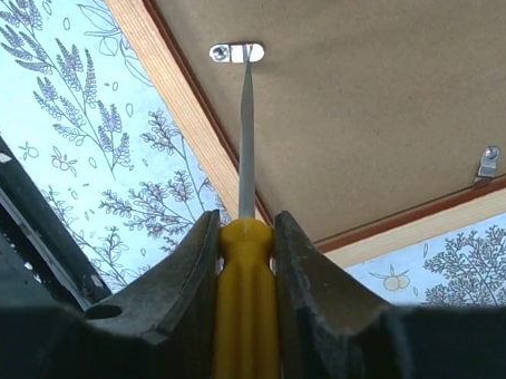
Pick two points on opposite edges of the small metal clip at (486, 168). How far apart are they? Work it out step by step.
True size ≈ 1.9 cm
Endpoints: (482, 184), (493, 146)
Size in the image = sqrt((493 - 482)^2 + (184 - 146)^2) = 40 px
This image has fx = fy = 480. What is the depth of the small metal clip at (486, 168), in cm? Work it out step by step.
Distance from the camera = focal length * true size / size in the image = 480 * 1.9 / 40 = 22.8 cm
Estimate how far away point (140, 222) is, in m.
0.265
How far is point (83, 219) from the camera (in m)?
0.265
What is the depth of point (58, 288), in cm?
29.5
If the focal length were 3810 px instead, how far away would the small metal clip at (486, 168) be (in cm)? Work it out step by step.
Distance from the camera = focal length * true size / size in the image = 3810 * 1.9 / 40 = 181.0 cm
